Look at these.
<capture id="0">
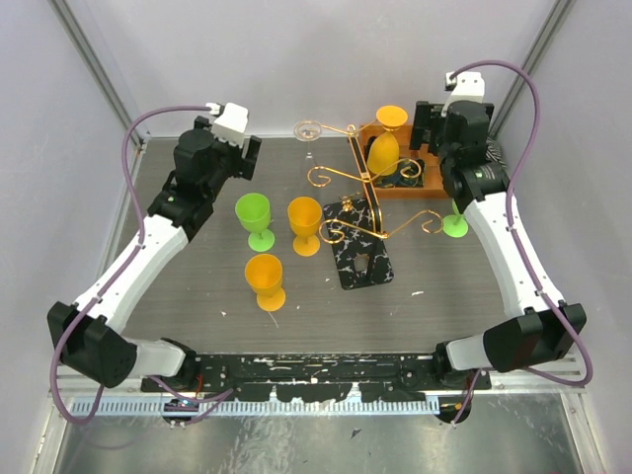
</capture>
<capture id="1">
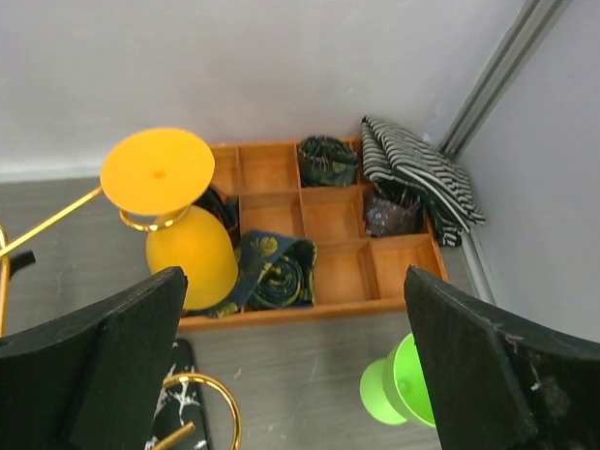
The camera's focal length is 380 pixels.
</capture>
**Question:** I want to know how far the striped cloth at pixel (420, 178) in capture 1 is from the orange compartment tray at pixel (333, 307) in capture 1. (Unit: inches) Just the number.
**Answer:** 7.8

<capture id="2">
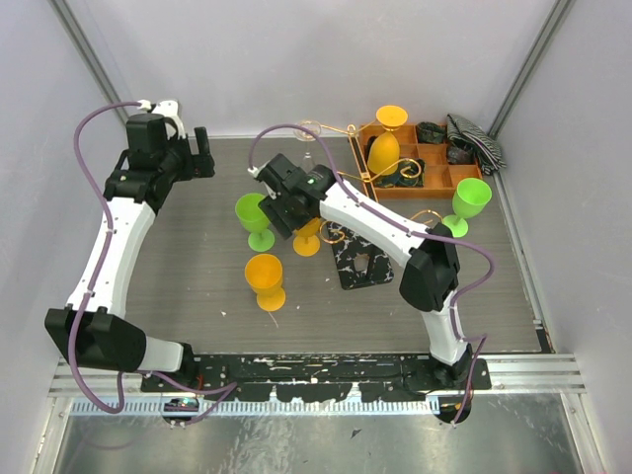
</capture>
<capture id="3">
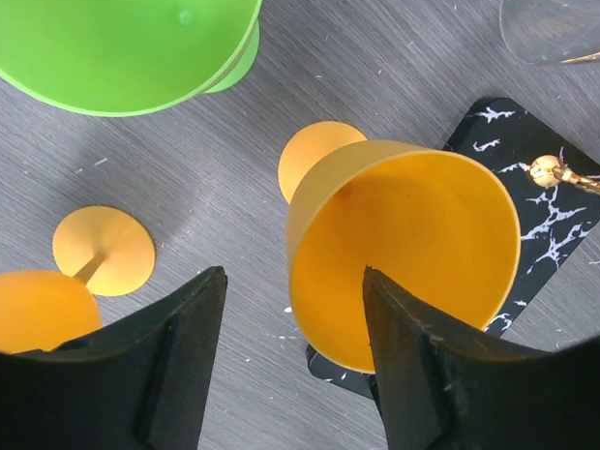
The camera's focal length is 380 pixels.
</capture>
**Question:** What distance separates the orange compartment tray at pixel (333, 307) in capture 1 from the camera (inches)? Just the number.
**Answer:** 17.8

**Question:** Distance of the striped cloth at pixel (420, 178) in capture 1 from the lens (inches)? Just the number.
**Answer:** 19.2

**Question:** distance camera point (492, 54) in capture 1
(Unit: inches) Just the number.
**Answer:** 19.7

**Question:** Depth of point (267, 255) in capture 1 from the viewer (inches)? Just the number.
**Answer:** 17.2

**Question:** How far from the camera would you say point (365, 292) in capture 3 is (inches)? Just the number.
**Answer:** 5.6

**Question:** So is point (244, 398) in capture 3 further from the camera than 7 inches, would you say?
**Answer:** Yep

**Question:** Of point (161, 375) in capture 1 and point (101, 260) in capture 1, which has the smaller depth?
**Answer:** point (161, 375) in capture 1

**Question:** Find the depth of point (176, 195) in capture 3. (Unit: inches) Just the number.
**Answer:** 11.0

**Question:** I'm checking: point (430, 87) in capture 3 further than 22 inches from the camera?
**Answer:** Nope

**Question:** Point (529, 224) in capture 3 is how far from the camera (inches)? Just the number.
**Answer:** 11.5

